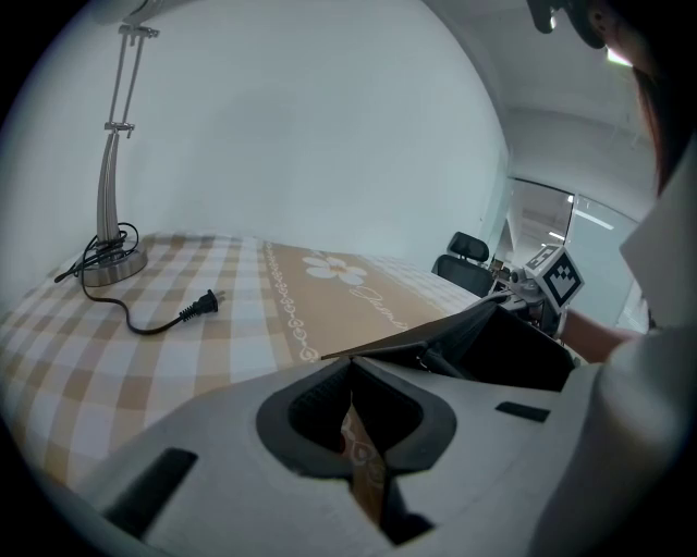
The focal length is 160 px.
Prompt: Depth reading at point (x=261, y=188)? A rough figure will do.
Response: approx. 39 cm

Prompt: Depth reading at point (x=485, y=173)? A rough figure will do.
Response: approx. 104 cm

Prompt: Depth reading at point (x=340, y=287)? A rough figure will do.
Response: approx. 33 cm

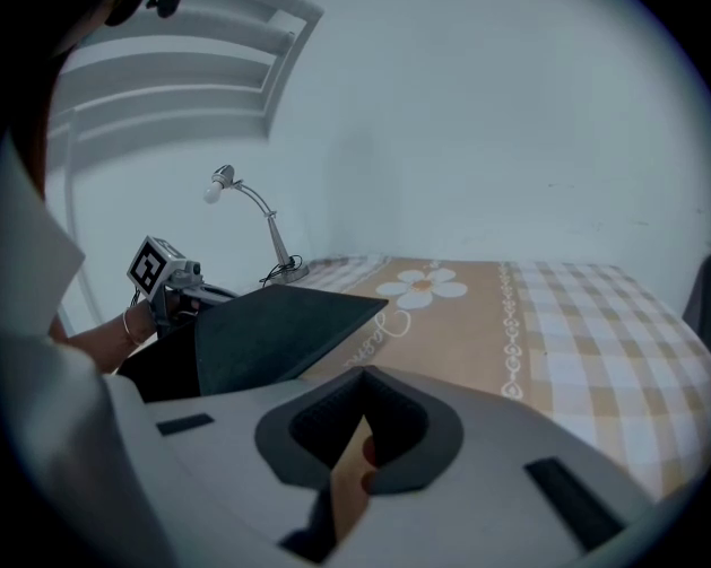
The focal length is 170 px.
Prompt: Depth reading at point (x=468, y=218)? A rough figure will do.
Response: approx. 36 cm

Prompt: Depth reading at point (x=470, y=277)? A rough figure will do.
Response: approx. 30 cm

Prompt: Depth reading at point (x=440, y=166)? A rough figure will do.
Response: approx. 34 cm

